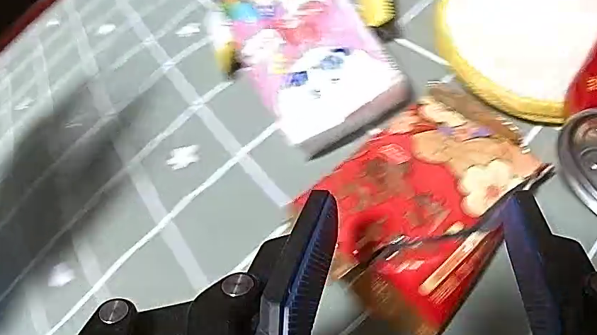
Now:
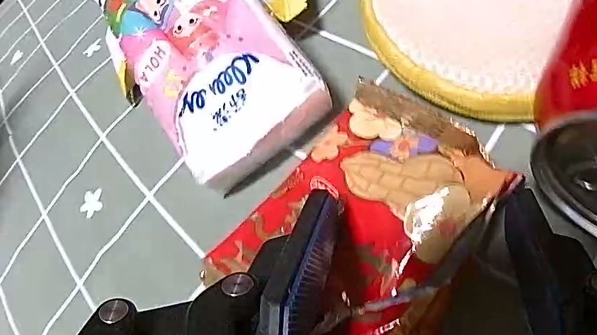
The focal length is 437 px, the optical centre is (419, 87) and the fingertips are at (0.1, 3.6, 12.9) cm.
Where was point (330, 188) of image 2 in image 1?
[401, 156]
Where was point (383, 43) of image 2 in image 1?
[450, 52]
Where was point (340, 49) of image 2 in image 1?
[414, 54]
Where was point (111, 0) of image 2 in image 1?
out of view
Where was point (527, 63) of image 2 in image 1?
[564, 77]
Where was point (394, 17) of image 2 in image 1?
[461, 32]
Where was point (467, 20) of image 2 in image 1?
[519, 40]
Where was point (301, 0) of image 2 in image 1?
[386, 11]
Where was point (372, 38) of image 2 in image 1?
[441, 47]
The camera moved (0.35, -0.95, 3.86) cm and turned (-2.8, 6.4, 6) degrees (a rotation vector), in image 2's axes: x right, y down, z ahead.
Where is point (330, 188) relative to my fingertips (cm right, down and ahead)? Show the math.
Same point in image 1: (401, 156)
Lens distortion: small
Corrected for the turn = (401, 156) rotated by (2.8, -6.4, -6) degrees = (358, 139)
Parallax in y = 139 - 188 = -49 px
Pixels from centre = 139 - 87 = 52 px
Depth = (focal length × move down - pixels from centre × move ahead) / parallax = (437 × (-0.95) - 52 × 3.86) / (-49) = (-415.15 - 200.72) / (-49) = -615.87 / (-49) = 12.6 cm
Right of the camera ≈ -2.7 cm
Down from the camera ≈ 3.0 cm
Offset = (right, down, depth) - fingertips = (-2.7, 3.0, 12.6) - (0.1, 3.6, 12.9) = (-2.8, -0.6, -0.3) cm
If I closed now, would that point be between the fingertips? maybe
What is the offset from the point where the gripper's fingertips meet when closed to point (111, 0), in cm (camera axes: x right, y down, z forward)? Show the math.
Same point in image 1: out of view, so can't triangulate
Depth by eye ≈ 14.0 cm
Right of the camera ≈ -12.3 cm
Down from the camera ≈ -3.5 cm
Offset = (right, down, depth) - fingertips = (-12.3, -3.5, 14.0) - (0.1, 3.6, 12.9) = (-12.4, -7.1, 1.1) cm
If I closed now, would that point be between the fingertips? no
